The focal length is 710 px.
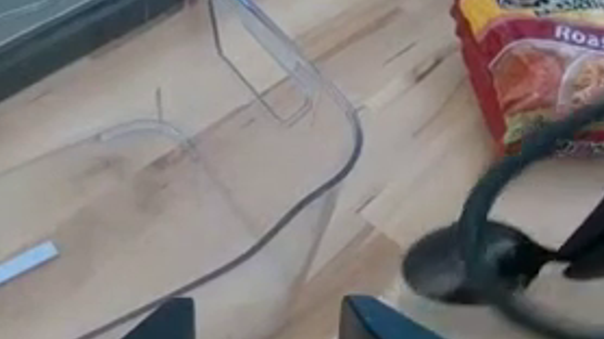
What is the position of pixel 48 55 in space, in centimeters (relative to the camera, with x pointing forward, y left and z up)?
(40.0, 14.8, 6.7)

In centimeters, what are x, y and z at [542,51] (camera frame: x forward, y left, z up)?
(36.8, -11.7, 5.8)

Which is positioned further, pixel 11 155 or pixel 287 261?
pixel 11 155

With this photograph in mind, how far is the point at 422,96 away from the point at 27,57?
0.23 metres

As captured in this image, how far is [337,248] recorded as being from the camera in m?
0.34

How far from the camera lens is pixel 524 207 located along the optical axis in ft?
1.20

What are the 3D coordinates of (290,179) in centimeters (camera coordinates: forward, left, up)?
(36.5, 0.7, -0.5)

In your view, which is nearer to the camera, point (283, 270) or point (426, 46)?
point (283, 270)

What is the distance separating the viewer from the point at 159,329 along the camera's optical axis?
0.292 feet

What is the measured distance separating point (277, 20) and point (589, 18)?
0.18 metres

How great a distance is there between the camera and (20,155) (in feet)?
1.18

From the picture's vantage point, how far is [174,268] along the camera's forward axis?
32.3cm

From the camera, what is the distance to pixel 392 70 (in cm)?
42.7

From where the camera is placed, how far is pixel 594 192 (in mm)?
375

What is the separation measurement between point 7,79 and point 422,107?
23.5 centimetres

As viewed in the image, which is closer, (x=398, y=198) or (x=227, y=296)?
(x=227, y=296)

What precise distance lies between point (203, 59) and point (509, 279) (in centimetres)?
21.6

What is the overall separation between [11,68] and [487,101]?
26.1 cm

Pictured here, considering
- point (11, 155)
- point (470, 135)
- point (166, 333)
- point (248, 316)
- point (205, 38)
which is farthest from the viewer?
point (205, 38)

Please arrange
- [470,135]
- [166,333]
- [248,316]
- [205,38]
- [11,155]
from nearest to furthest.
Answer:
[166,333] → [248,316] → [11,155] → [470,135] → [205,38]

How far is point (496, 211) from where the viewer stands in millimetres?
361

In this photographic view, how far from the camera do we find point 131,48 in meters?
0.42

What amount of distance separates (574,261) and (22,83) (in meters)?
0.30
